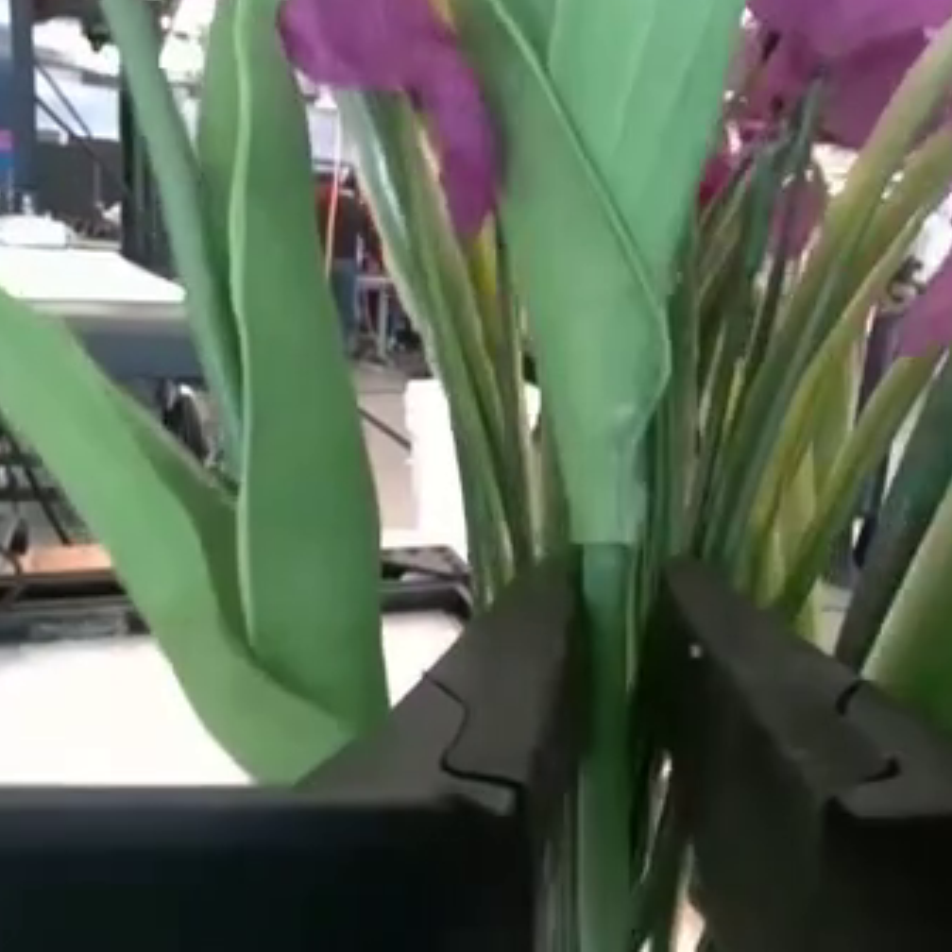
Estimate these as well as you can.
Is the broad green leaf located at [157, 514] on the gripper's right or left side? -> Left.
